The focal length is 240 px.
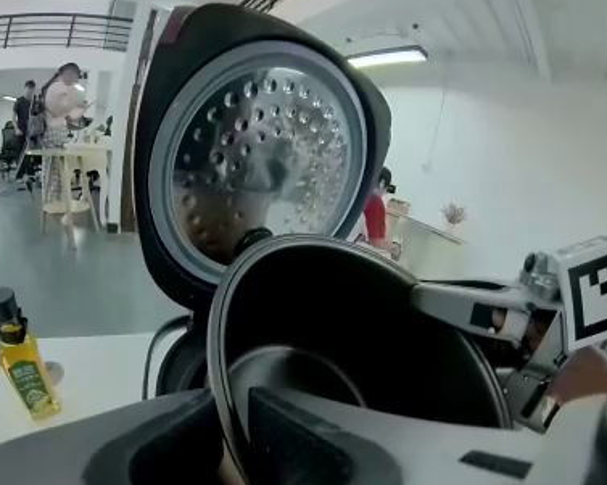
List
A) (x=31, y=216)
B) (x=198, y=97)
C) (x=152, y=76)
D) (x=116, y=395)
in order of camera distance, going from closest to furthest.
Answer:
(x=152, y=76)
(x=198, y=97)
(x=116, y=395)
(x=31, y=216)

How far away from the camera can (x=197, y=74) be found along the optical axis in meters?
0.133

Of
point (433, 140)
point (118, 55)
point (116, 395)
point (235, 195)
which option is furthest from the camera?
point (118, 55)

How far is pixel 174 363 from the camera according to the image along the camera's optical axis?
17.5 centimetres

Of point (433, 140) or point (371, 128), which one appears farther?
point (433, 140)

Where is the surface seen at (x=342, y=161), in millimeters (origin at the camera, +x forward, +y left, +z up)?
(273, -44, 88)

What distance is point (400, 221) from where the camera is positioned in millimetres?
2584

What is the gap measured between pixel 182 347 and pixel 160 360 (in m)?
0.026

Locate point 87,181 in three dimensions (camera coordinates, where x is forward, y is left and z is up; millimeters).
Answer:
(1565, 1817, 605)

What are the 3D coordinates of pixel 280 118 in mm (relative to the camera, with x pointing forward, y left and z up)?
(201, 15, 106)

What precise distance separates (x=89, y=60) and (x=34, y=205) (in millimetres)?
3144

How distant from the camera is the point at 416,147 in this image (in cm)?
264.4

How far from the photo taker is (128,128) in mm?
1573

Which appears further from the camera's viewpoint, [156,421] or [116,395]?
[116,395]

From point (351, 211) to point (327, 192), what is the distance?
46 mm

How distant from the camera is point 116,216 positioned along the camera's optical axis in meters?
1.726

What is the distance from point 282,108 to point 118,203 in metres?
2.181

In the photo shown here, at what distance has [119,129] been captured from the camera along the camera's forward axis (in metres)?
1.546

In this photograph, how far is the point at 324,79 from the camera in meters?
0.201

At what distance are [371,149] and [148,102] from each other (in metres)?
0.227

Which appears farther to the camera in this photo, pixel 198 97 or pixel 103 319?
pixel 103 319

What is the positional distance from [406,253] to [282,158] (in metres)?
2.572

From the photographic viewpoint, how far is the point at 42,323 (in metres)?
0.700
